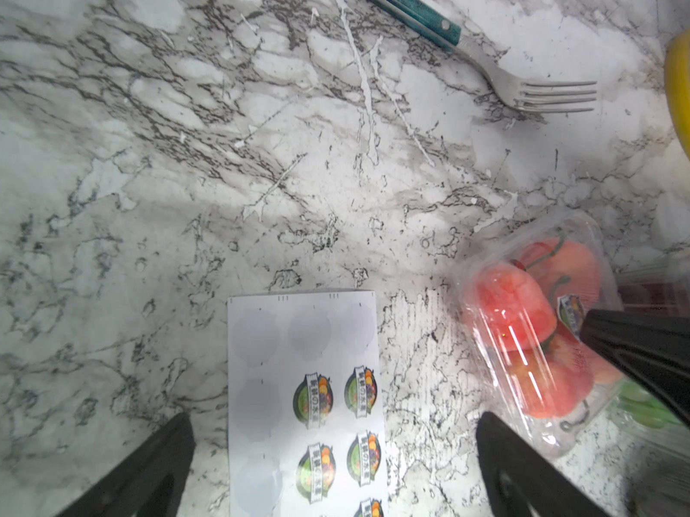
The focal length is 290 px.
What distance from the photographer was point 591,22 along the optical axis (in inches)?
10.17

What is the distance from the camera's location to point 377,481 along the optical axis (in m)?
0.140

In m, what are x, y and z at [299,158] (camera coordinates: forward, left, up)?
(0.144, 0.023, 0.047)

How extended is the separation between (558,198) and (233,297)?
0.228 metres

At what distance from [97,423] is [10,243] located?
6.9 cm

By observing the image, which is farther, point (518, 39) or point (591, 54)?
point (591, 54)

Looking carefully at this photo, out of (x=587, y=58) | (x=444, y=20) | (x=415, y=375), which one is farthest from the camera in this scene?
(x=587, y=58)

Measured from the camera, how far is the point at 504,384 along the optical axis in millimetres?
148

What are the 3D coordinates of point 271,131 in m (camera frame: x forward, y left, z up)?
(0.140, 0.036, 0.058)

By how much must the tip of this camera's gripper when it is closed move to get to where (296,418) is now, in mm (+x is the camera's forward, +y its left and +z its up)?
(35, 17, -16)

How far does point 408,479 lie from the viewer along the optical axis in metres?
0.146

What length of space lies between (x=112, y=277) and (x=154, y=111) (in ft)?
0.225

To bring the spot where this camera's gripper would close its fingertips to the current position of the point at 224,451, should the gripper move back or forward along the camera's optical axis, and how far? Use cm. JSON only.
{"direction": "forward", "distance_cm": 2.2}

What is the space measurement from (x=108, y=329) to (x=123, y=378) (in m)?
0.018

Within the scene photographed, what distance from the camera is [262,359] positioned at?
12.6 centimetres

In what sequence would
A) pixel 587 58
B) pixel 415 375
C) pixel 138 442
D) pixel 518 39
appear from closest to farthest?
pixel 138 442 → pixel 415 375 → pixel 518 39 → pixel 587 58

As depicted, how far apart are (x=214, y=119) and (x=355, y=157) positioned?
0.071 meters

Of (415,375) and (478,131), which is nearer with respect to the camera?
(415,375)

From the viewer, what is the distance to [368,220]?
155 mm

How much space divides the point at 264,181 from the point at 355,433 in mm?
122

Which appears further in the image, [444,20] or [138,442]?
[444,20]

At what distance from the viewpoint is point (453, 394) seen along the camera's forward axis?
162 mm

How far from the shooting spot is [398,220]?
0.162 m

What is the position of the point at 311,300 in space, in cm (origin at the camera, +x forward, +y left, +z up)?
(13.7, 1.6, -1.9)

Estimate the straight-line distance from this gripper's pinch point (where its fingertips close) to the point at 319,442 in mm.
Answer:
47

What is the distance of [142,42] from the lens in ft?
0.401

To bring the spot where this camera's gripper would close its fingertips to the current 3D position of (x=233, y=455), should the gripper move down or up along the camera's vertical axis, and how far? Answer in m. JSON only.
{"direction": "down", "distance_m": 0.025}
